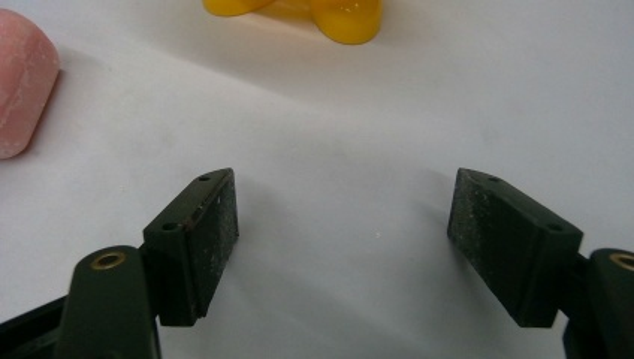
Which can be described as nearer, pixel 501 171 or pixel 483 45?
pixel 501 171

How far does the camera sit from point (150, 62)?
140 millimetres

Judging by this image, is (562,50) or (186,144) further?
(562,50)

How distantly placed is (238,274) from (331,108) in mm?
71

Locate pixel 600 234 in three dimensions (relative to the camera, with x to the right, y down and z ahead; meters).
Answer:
(0.093, 0.018, 0.105)

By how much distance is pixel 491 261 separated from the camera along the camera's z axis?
76mm

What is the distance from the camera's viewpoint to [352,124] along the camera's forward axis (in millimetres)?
124

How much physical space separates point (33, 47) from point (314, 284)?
0.433 feet

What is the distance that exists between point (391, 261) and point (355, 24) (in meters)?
0.100

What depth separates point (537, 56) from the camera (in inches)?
5.60

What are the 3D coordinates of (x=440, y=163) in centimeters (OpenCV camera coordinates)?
(4.5, -0.6, 11.7)

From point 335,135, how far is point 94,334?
3.68 inches

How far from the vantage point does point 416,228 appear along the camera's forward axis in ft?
0.346

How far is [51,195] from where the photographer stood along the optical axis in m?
0.111

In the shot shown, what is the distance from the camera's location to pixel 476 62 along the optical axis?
140mm

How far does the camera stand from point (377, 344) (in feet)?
0.295
